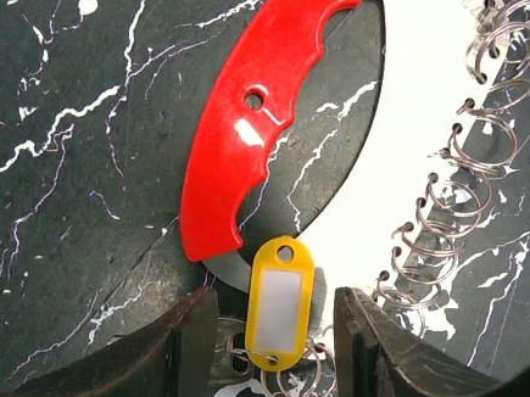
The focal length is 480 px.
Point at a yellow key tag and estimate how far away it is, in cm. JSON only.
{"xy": [282, 273], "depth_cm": 16.3}
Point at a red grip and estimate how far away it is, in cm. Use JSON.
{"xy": [271, 60], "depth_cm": 16.3}
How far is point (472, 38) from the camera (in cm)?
17.2
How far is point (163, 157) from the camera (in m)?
0.167
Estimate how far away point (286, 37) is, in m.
0.162
